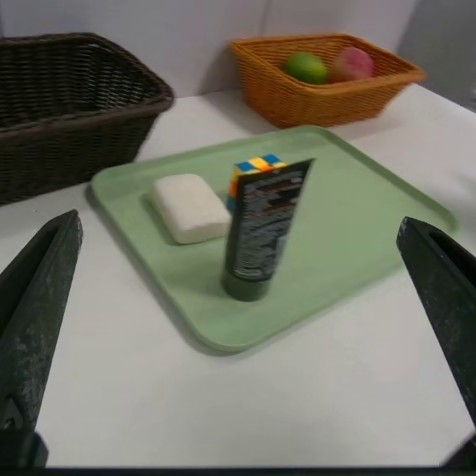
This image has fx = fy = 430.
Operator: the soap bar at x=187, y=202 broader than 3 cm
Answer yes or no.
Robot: yes
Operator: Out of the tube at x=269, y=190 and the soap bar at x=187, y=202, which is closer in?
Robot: the tube
